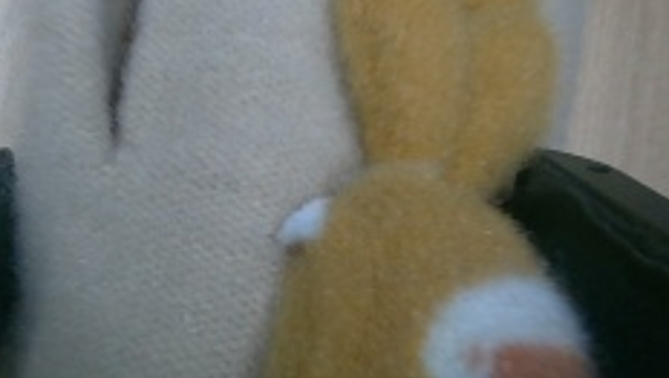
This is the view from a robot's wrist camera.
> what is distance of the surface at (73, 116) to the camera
2.7 inches.
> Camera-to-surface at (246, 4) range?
2.7 inches.
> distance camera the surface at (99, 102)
2.7 inches.
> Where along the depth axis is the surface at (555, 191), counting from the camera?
3.3 inches.
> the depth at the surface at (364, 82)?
2.7 inches.
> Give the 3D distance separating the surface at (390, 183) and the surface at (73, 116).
1.4 inches.
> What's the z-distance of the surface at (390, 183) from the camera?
2.5 inches.
